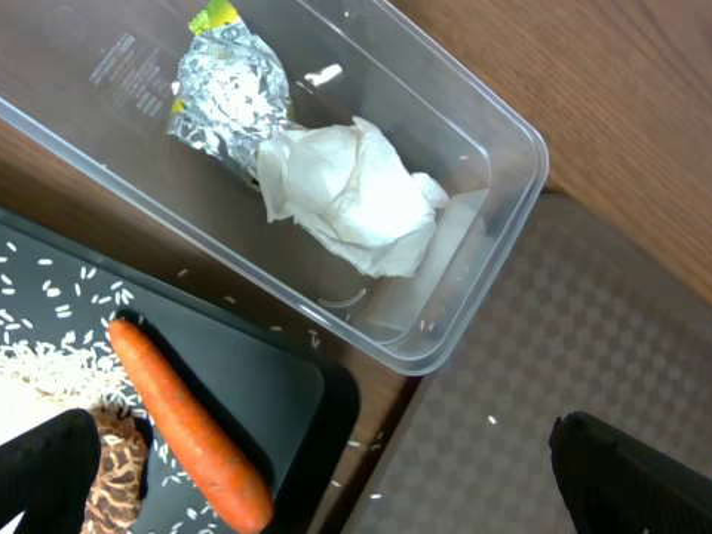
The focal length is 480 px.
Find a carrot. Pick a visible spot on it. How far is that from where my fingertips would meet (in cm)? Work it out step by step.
Where the fingertips would meet: pixel (324, 437), depth ≈ 9.5 cm
Carrot: pixel (218, 467), depth ≈ 25.3 cm
Forward = object depth − fingertip depth = 25.3 − 9.5 = 15.8 cm
Right of the fingertips ≈ -5.7 cm
Down from the fingertips ≈ 7.2 cm
Total distance = √(forward² + right² + down²) = √(15.8² + (-5.7)² + 7.2²) = 18.3 cm
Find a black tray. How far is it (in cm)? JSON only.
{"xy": [278, 393], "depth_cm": 28.8}
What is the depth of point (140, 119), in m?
0.271
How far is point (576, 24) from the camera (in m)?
0.359
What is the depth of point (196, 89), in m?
0.249
